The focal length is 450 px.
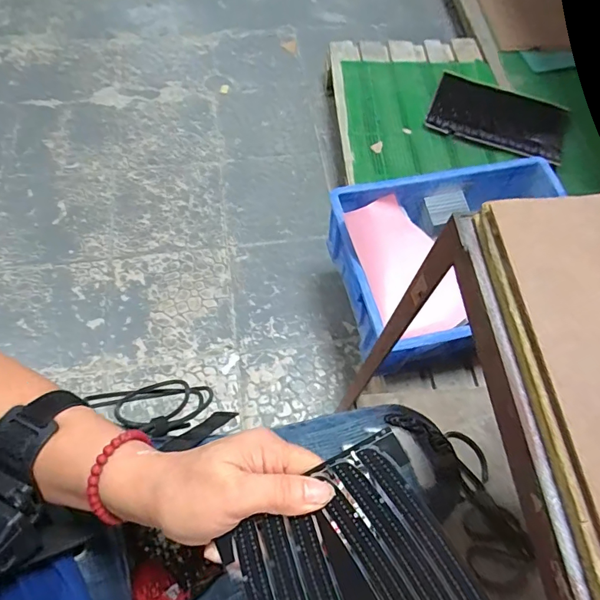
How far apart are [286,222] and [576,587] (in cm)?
107.9

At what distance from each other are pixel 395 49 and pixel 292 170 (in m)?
0.47

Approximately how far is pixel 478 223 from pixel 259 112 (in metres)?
1.31

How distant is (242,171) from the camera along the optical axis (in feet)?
4.32

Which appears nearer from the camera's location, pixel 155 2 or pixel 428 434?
pixel 428 434

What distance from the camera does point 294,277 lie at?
115.5 cm

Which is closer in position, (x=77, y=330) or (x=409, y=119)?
(x=77, y=330)

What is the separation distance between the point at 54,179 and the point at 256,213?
1.971ft

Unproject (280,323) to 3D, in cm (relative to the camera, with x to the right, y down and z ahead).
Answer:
(-4.8, 5.8, 109.3)

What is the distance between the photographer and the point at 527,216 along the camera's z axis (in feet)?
0.91

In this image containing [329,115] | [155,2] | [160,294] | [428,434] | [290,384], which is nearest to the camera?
[428,434]

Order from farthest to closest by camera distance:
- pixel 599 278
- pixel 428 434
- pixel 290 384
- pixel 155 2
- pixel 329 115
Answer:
pixel 155 2 > pixel 329 115 > pixel 290 384 > pixel 428 434 > pixel 599 278

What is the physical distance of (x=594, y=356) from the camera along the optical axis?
24.5 centimetres

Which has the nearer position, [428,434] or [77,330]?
[428,434]

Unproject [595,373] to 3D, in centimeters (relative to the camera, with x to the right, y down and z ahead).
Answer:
(15.9, 4.0, 24.1)

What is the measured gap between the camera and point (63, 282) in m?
1.13

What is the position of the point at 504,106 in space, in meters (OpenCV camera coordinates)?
(0.560, -0.531, 1.230)

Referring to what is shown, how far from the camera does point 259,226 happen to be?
1.22m

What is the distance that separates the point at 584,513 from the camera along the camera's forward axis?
0.706ft

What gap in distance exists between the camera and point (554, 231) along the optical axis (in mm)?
268

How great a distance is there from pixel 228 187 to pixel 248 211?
0.11 metres

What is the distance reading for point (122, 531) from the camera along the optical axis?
0.36 m

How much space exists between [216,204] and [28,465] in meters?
1.05
